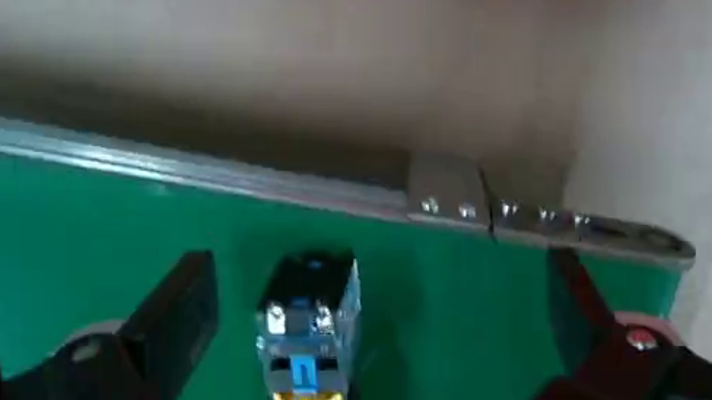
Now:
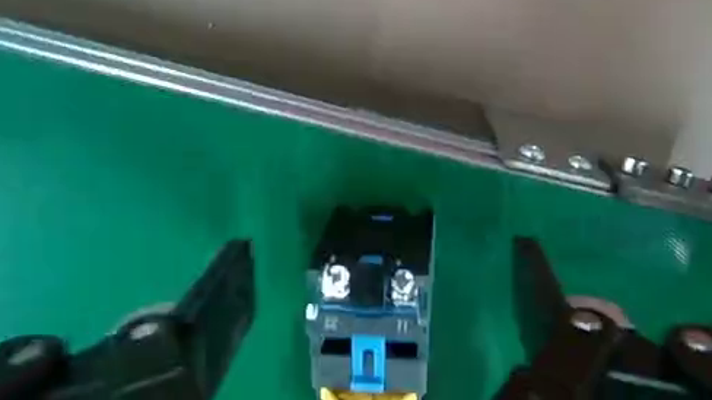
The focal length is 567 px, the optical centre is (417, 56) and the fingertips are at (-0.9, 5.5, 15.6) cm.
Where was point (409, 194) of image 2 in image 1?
[337, 243]
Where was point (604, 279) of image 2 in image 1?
[490, 301]
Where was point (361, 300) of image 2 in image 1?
[294, 331]
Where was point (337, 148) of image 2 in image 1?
[279, 211]
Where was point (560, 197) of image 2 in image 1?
[450, 240]
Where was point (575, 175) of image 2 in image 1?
[461, 222]
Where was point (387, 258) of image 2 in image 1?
[312, 300]
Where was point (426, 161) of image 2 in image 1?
[348, 218]
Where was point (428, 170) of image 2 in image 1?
[349, 225]
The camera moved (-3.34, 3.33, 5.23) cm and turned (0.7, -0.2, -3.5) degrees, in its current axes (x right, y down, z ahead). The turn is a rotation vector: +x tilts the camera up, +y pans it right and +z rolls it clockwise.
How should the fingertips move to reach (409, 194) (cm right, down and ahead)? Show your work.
Same point in image 1: (337, 243)
Lens distortion: small
With the camera's turn undone = (337, 243) rotated by (-0.7, 0.2, 3.5) degrees = (327, 245)
Parallax in x = 327 - 409 = -82 px
Pixels from centre = 327 - 417 = -90 px
Depth = (focal length * move right - pixels from centre * move ahead) / parallax = (567 * (-3.34) - (-90) * 5.23) / (-82) = (-1893.78 - (-470.7)) / (-82) = -1423.08 / (-82) = 17.4 cm
Right of the camera = (x - centre x) * depth / focal length = (409 - 417) * 17.4 / 567 = -0.2 cm
Down from the camera = (y - centre y) * depth / focal length = (194 - 56) * 17.4 / 567 = 4.2 cm
Offset = (right, down, depth) - fingertips = (-0.2, 4.2, 17.4) - (-0.9, 5.5, 15.6) = (0.7, -1.3, 1.8) cm
Between the fingers? no
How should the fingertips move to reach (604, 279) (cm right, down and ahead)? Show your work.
Same point in image 1: (490, 301)
Lens distortion: small
With the camera's turn undone = (490, 301) rotated by (-0.7, 0.2, 3.5) degrees = (477, 313)
Parallax in x = 477 - 604 = -127 px
Pixels from centre = 477 - 417 = 60 px
Depth = (focal length * move right - pixels from centre * move ahead) / parallax = (567 * (-3.34) - 60 * 5.23) / (-127) = (-1893.78 - 313.8) / (-127) = -2207.58 / (-127) = 17.4 cm
Right of the camera = (x - centre x) * depth / focal length = (604 - 417) * 17.4 / 567 = 5.7 cm
Down from the camera = (y - centre y) * depth / focal length = (279 - 56) * 17.4 / 567 = 6.8 cm
Offset = (right, down, depth) - fingertips = (5.7, 6.8, 17.4) - (-0.9, 5.5, 15.6) = (6.6, 1.3, 1.8) cm
Between the fingers? no
